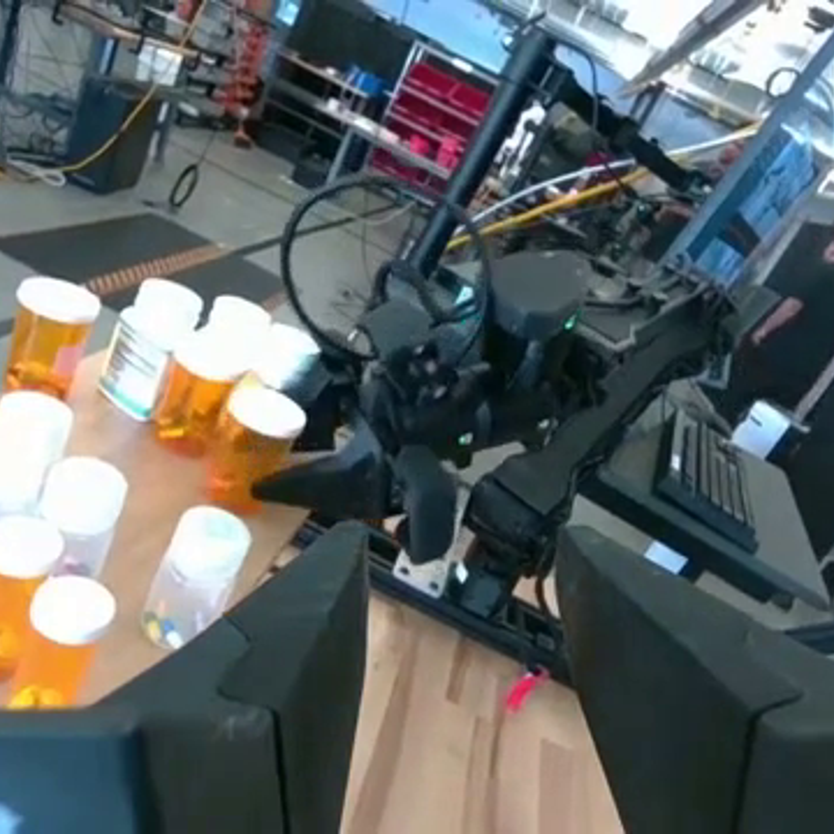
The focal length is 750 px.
To grasp the white cap near (75, 605), what opening width is needed, in millimeters?
27
